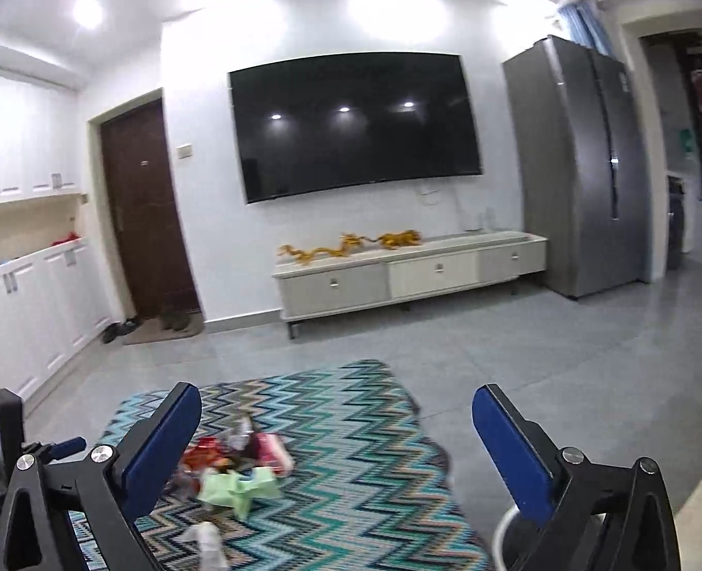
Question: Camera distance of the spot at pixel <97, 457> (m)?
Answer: 0.06

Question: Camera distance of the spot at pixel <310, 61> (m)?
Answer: 1.62

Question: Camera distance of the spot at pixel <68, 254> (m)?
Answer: 1.81

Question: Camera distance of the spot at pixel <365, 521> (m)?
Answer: 0.28

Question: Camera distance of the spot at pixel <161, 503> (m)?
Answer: 0.30

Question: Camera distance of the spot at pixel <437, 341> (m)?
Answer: 1.60

